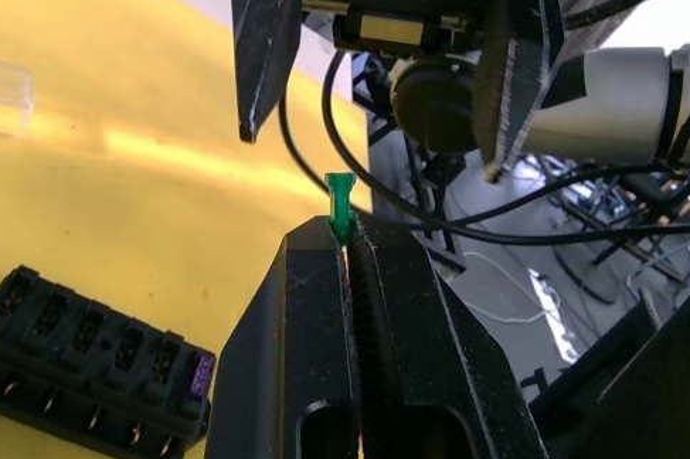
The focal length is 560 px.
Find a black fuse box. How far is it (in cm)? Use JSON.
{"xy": [47, 357], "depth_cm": 19.3}
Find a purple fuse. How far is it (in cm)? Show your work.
Pixel: (201, 381)
Edge pixels: (195, 399), (209, 354)
Apparent span = sqrt((209 - 195)**2 + (399 - 354)**2) = 47 px
Physical span ~ 1.8 cm
Distance from the camera = focal length * physical span / apparent span = 560 * 1.8 / 47 = 21.4 cm
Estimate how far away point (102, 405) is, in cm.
20.0
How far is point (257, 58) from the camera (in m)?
0.14
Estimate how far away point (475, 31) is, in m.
0.17
